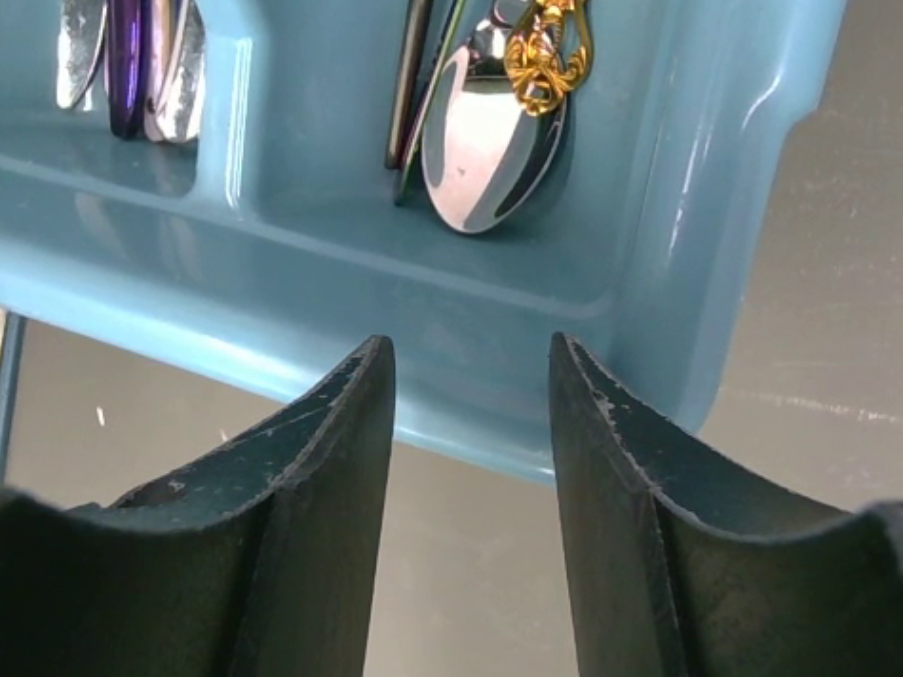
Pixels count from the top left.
The gripper needs to line up with the gold ornate handle at (542, 73); what side-to-side move does that take?
Right by 1.9 centimetres
The gripper needs to line up with the silver spoon at (487, 153); what side-to-side move does that take?
Right by 0.3 centimetres
The gripper needs to line up with the teal tray at (238, 257); what side-to-side move does that take?
Options: left by 6.2 centimetres | right by 6.2 centimetres
left by 6.2 centimetres
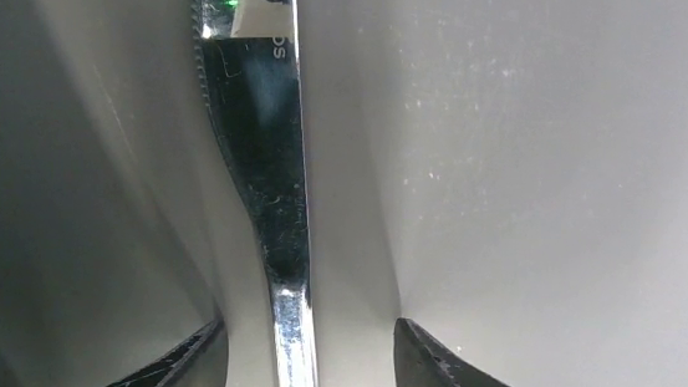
The gripper needs to line up with the knife at (243, 0); what side-to-side move does that take?
Left by 1.3 centimetres
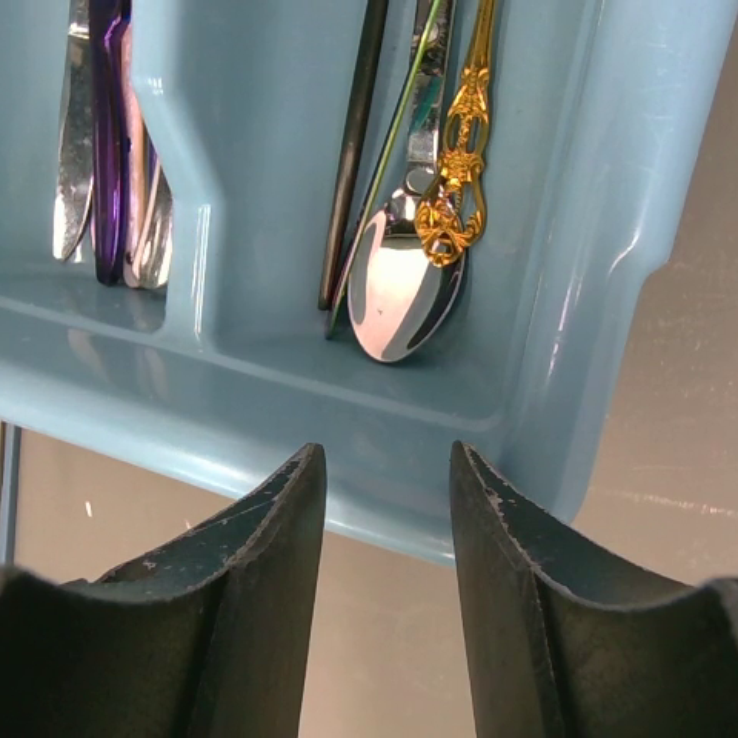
The gripper needs to line up with the teal tray at (199, 383); what side-to-side move does that take?
Options: right by 6.1 centimetres | left by 6.1 centimetres
left by 6.1 centimetres
